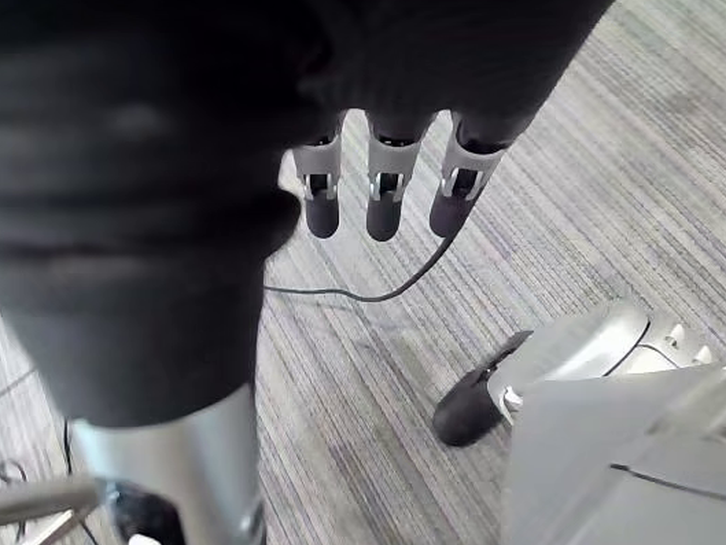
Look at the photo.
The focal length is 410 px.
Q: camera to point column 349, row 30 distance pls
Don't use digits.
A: sixty-six millimetres
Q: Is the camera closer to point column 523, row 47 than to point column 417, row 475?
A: yes
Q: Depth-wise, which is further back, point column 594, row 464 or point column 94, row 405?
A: point column 594, row 464
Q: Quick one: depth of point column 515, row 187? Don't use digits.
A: six hundred forty-five millimetres
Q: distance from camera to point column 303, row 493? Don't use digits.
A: five hundred seventy-five millimetres
